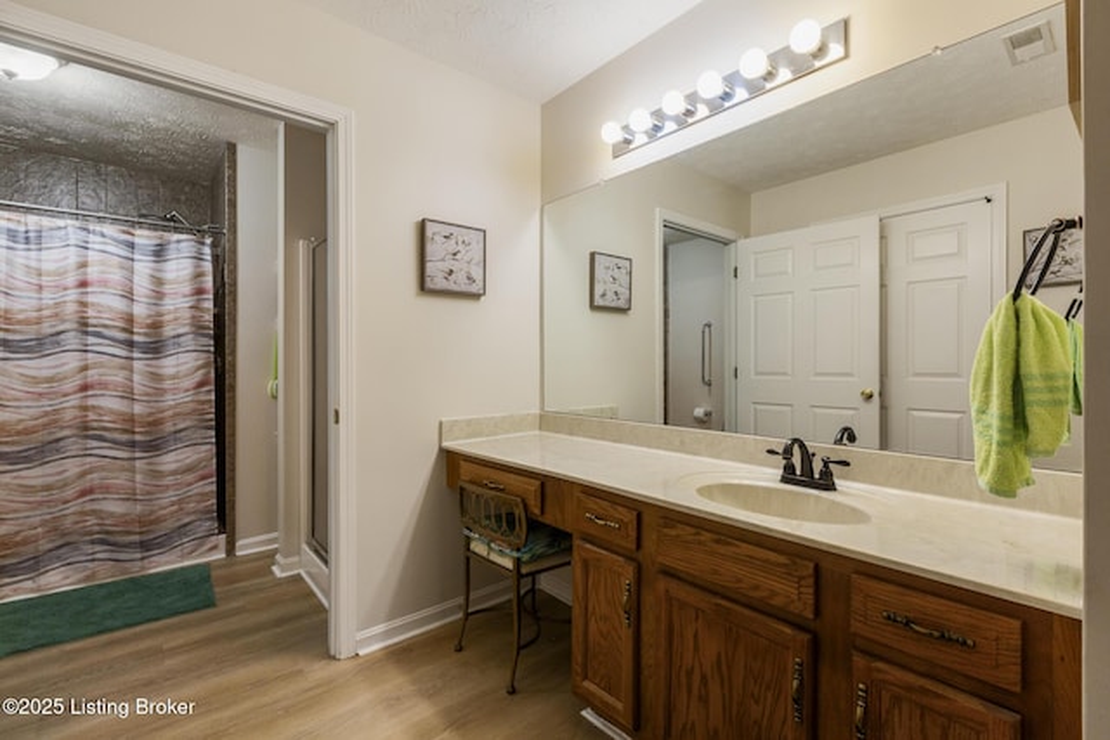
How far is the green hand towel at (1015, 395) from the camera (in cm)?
95.5
